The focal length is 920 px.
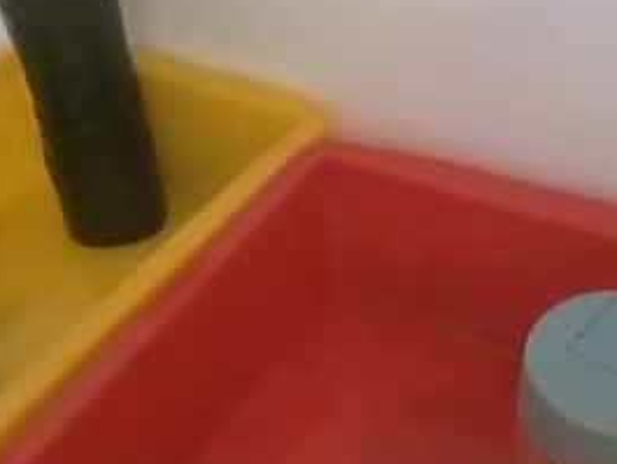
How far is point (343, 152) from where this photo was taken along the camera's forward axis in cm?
34.4

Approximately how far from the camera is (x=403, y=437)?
0.325 metres

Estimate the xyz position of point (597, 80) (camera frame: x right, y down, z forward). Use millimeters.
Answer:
(89, -46, 310)

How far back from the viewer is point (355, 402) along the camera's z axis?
1.112 feet

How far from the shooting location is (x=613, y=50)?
302 millimetres

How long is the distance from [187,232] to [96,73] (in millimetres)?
87

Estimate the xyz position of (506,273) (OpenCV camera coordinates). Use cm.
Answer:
(6.7, 1.5, 32.7)

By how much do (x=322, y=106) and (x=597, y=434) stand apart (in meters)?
0.192

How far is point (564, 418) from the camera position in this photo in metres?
0.227

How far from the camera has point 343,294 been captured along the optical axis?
373mm

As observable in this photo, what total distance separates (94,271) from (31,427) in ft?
0.506

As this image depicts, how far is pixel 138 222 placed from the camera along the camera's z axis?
1.335ft

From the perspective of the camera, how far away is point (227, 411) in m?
0.333

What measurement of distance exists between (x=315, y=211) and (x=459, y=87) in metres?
0.066

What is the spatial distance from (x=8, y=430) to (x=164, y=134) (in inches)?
7.59

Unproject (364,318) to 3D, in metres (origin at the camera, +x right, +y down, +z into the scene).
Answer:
(0.021, 0.035, 0.368)

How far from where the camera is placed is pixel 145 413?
0.288 metres

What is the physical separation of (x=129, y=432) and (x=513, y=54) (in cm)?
17.6
